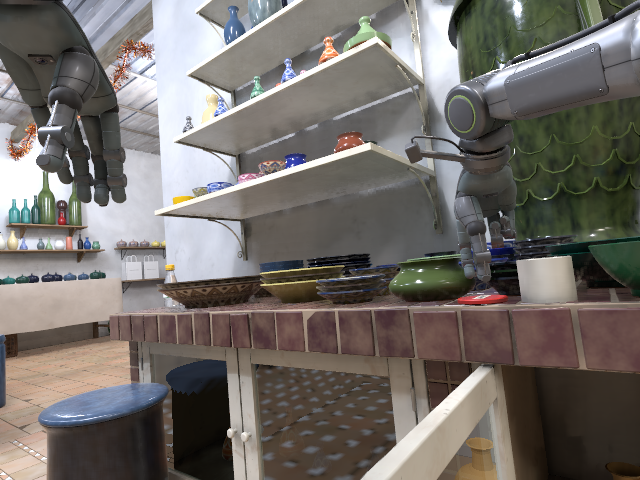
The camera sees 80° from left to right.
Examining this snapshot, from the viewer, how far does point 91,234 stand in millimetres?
6054

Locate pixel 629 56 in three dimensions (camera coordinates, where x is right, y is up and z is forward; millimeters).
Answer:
(252, 149, 310)

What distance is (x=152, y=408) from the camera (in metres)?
0.980

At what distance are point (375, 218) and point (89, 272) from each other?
570.1 cm

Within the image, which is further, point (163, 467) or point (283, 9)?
point (283, 9)

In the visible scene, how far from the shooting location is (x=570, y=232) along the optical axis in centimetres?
97.5

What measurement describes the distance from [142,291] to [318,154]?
5658mm

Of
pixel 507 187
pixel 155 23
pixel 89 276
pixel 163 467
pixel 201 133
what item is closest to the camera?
pixel 507 187

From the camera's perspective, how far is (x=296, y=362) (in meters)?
0.846

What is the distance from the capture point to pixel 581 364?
1.596ft

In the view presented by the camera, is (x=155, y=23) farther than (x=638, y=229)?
Yes

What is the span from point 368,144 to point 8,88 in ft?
17.113

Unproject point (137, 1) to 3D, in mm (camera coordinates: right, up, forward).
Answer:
(-1585, 2072, 3308)

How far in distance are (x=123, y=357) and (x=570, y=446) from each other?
4.009m

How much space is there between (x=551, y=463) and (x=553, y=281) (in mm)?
810

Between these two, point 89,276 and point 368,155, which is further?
point 89,276

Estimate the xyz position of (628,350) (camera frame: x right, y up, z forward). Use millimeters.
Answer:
(368, -132, 455)

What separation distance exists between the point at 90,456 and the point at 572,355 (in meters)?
1.009

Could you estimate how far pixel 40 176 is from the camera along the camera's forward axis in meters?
5.597

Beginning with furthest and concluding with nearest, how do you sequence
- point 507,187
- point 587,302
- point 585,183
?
point 585,183 > point 507,187 > point 587,302

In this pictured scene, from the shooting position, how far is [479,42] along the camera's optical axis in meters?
1.067

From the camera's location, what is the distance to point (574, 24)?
0.910 metres

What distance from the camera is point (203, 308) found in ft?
3.614
